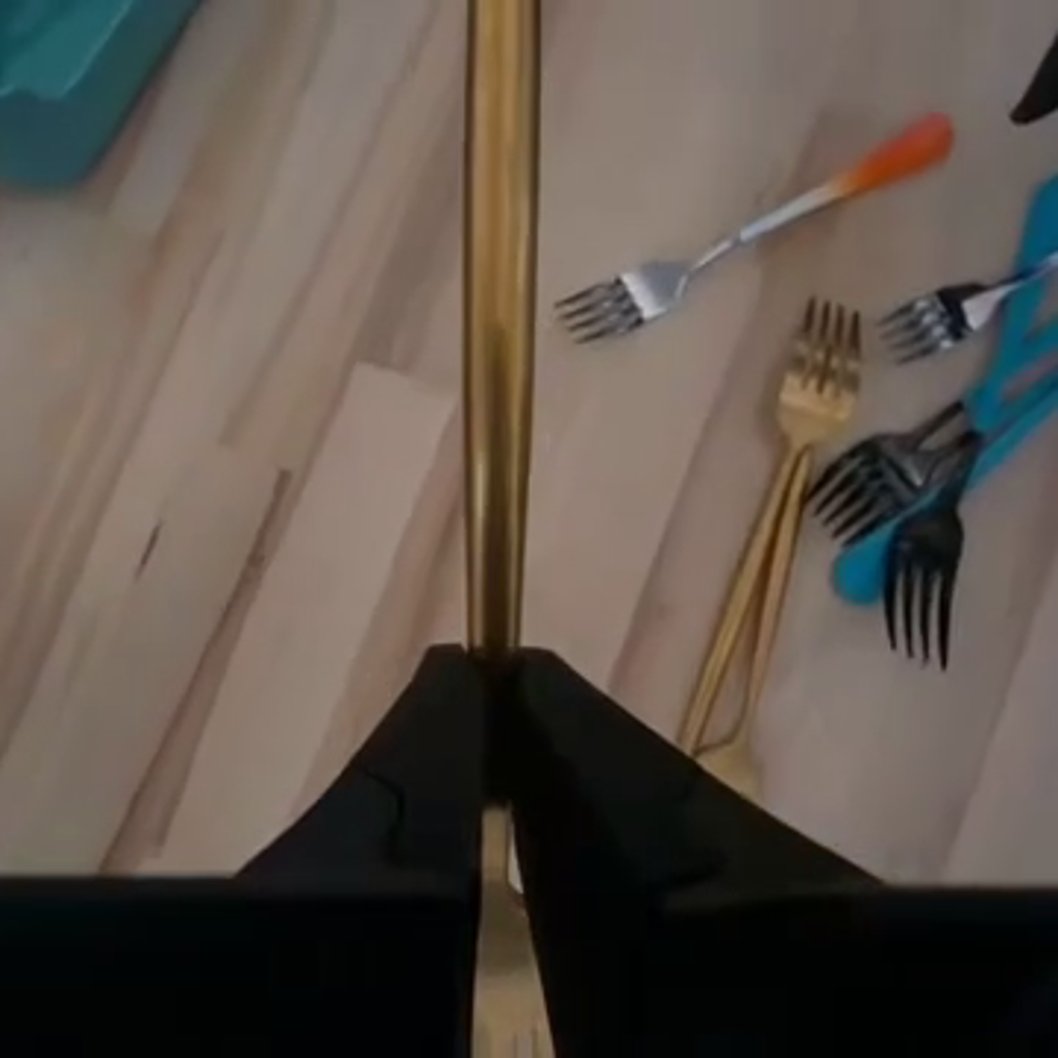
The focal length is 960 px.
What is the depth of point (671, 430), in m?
0.365
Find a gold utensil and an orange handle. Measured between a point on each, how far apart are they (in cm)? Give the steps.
Gold utensil: pixel (818, 386), depth ≈ 34.7 cm
Orange handle: pixel (918, 148), depth ≈ 36.5 cm
Offset across the image ≈ 10.7 cm
Depth offset = 36.5 - 34.7 = 1.8 cm
Distance = √(offset across the image² + depth offset²) = √(10.7² + 1.8²) = 10.9 cm
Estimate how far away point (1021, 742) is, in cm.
34.8
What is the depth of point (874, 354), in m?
0.364
